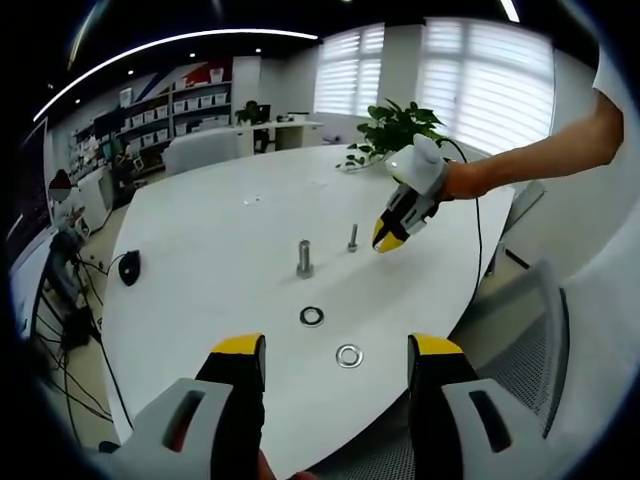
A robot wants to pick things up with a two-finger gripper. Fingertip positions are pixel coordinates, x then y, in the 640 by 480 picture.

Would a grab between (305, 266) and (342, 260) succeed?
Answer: No

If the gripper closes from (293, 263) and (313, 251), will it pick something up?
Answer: Yes

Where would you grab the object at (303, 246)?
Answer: [[288, 259], [320, 255]]

